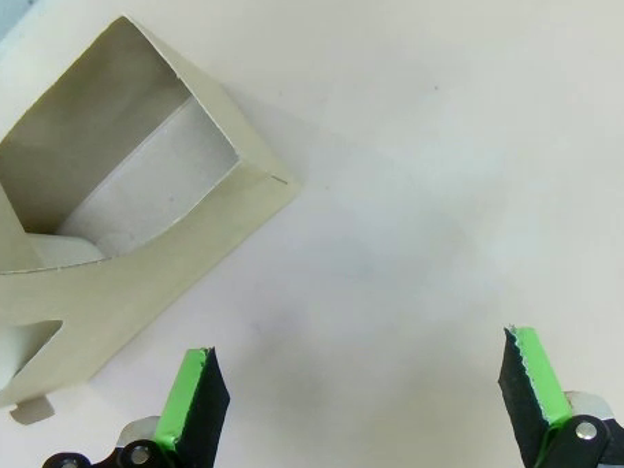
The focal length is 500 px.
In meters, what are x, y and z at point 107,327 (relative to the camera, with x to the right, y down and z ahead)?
(-0.098, 0.045, 0.220)

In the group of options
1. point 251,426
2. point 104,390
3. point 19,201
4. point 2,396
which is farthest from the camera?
point 104,390

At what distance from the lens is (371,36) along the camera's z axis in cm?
24.9

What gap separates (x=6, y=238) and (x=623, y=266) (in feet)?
0.91

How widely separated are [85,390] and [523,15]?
0.34 metres

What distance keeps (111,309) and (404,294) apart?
138 millimetres

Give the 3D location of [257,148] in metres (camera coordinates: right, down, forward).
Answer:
(-0.024, -0.037, 0.212)

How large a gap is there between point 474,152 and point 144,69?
165 mm

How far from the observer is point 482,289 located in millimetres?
231

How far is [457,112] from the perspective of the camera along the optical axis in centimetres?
23.7

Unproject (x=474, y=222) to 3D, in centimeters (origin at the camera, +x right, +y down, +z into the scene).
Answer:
(7.9, -0.5, 23.4)

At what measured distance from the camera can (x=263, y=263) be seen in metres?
0.26

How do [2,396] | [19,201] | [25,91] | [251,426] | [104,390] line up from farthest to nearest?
[25,91] → [104,390] → [251,426] → [19,201] → [2,396]

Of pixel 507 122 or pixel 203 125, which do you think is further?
pixel 203 125

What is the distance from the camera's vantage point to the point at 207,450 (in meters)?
0.12

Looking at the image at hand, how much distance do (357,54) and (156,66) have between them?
104mm

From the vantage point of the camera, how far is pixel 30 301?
0.495 feet

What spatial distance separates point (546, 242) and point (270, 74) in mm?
170

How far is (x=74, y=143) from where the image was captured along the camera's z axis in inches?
8.91

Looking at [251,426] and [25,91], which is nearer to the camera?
[251,426]

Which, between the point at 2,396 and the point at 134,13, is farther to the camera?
the point at 134,13

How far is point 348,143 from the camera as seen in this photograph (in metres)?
0.25

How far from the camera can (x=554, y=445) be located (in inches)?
3.35
